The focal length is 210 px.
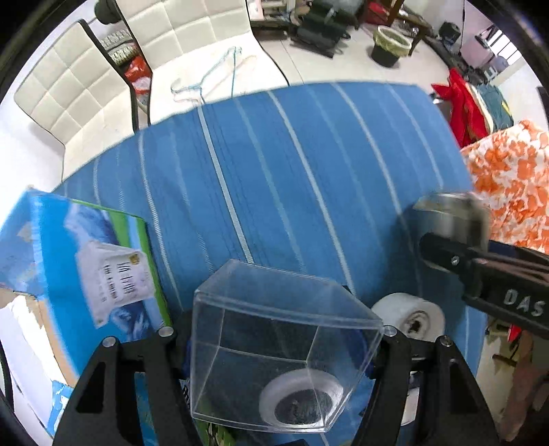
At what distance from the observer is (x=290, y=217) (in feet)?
0.535

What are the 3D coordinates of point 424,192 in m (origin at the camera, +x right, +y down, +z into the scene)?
(0.145, -0.039, 0.166)

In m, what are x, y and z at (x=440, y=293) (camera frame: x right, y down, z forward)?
(0.167, 0.062, 0.159)

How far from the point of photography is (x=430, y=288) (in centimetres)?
16.0

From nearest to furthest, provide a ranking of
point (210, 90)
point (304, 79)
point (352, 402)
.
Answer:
1. point (352, 402)
2. point (210, 90)
3. point (304, 79)

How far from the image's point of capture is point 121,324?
93 millimetres

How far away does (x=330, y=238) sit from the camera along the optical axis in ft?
0.531

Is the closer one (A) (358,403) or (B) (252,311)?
(B) (252,311)

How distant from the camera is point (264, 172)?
0.165 m

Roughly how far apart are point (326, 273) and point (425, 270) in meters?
0.104

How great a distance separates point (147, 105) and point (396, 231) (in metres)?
0.756

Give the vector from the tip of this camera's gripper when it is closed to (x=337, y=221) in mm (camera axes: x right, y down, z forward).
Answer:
(49, -44, 32)

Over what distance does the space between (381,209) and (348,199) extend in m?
0.033

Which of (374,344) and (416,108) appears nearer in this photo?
(374,344)

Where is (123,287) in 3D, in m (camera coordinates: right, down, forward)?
(-0.100, 0.036, 0.107)

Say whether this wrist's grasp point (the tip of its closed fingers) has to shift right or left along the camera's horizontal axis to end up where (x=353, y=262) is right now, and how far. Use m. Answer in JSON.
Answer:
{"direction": "right", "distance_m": 0.063}

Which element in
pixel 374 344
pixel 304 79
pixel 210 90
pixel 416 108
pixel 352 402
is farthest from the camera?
pixel 304 79

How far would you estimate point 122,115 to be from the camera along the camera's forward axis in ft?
1.659

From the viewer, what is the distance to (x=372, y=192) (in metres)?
0.165

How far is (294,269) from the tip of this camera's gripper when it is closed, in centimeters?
3.4

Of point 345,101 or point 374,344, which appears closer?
point 374,344

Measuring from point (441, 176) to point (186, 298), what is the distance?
0.909 ft

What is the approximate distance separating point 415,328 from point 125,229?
0.719ft

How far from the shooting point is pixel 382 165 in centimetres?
16.7

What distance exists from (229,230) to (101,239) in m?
0.097

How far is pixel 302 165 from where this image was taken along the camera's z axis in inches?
6.54

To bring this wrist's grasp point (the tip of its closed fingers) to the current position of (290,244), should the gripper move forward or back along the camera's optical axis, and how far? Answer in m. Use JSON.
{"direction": "forward", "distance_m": 0.031}
